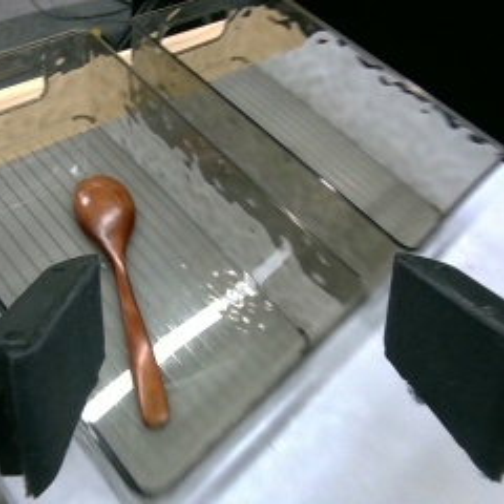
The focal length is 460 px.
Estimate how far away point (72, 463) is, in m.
0.235
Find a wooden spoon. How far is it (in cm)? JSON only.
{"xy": [103, 200], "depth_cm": 30.8}
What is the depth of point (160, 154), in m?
0.326
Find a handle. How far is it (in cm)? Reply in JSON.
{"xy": [150, 387], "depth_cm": 25.0}
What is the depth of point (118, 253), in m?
0.297
